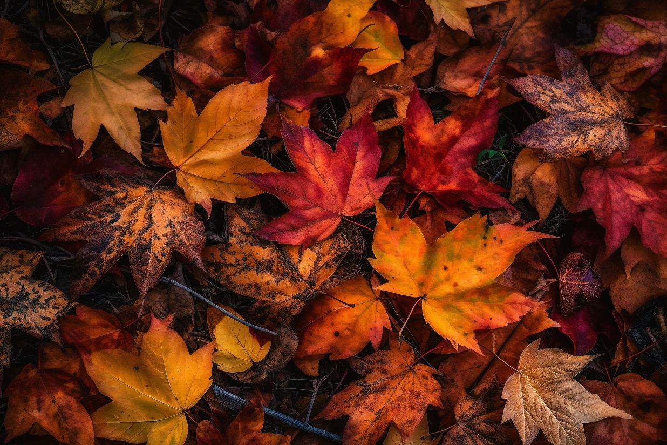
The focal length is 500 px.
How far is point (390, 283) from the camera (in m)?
0.292
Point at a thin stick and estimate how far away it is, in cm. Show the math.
Position in the image: (213, 305)
Edge pixels: (160, 277), (277, 334)
Span in the image = sqrt((277 - 160)**2 + (334 - 277)**2) = 130 px
Physical span ~ 8.6 cm
Depth = focal length * physical span / span in the image = 500 * 8.6 / 130 = 33.1 cm
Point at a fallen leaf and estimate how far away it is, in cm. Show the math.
Position in the image: (453, 274)
Edge pixels: (373, 240), (534, 305)
Span in the image = sqrt((534 - 373)**2 + (305 - 240)**2) = 174 px
Physical span ~ 10.3 cm
Depth = focal length * physical span / span in the image = 500 * 10.3 / 174 = 29.6 cm
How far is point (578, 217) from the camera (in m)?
0.344
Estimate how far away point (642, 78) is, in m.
0.339
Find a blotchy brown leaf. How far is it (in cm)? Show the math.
Position in the image: (129, 229)
Edge pixels: (41, 237), (203, 224)
Span in the image = sqrt((203 - 41)**2 + (237 - 224)**2) = 163 px
Physical span ~ 9.8 cm
Depth = focal length * physical span / span in the image = 500 * 9.8 / 163 = 30.1 cm
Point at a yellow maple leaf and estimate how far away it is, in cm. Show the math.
Position in the image: (216, 142)
Edge pixels: (196, 201), (239, 84)
Span in the image = sqrt((239 - 196)**2 + (201 - 84)**2) = 125 px
Physical span ~ 7.5 cm
Depth = focal length * physical span / span in the image = 500 * 7.5 / 125 = 30.0 cm
